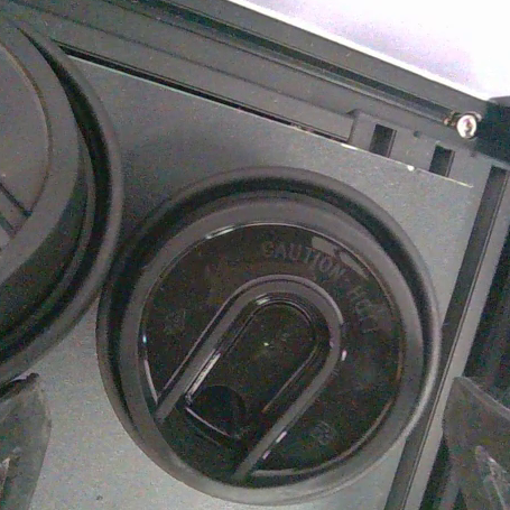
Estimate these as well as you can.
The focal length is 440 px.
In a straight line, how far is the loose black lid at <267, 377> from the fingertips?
12mm
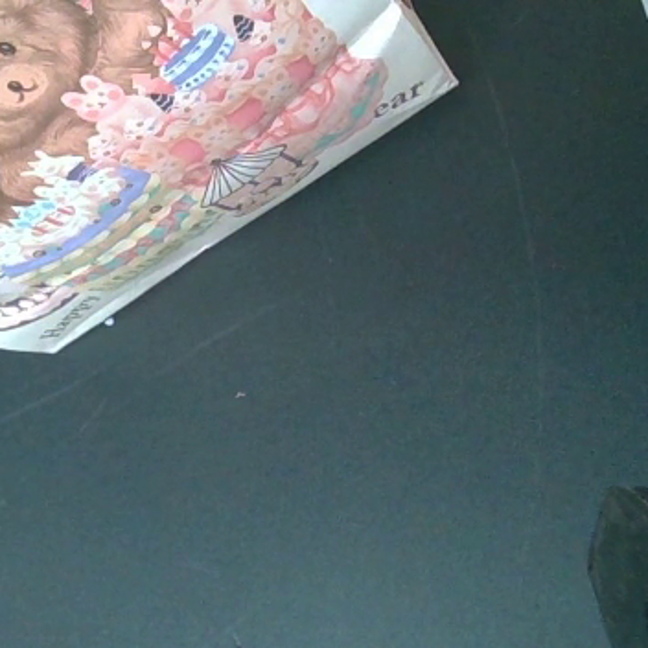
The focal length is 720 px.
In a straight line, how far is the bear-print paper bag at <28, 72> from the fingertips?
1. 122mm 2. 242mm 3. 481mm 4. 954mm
1. 122mm
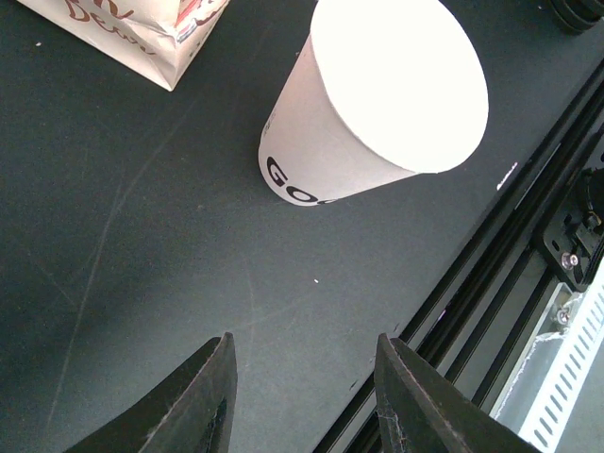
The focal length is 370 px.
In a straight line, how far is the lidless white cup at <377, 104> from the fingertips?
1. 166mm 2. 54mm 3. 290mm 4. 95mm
4. 95mm
